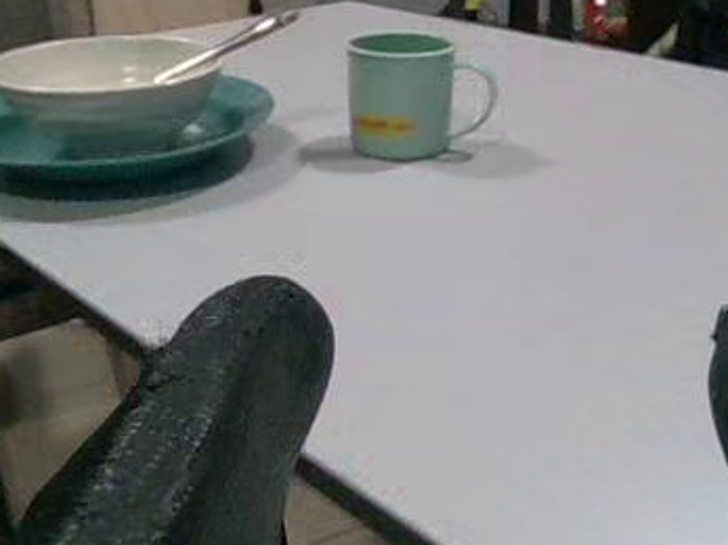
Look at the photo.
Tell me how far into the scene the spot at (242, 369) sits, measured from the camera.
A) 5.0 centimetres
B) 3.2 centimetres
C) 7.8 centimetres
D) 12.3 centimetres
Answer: C)
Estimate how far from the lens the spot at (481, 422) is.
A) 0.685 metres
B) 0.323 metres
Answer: B)
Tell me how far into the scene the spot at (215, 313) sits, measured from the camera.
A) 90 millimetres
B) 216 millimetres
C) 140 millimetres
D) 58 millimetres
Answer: A)
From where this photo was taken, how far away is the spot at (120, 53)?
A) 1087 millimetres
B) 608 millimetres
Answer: B)
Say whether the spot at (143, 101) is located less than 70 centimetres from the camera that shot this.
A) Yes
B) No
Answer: A)
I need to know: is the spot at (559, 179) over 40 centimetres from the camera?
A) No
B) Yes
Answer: B)
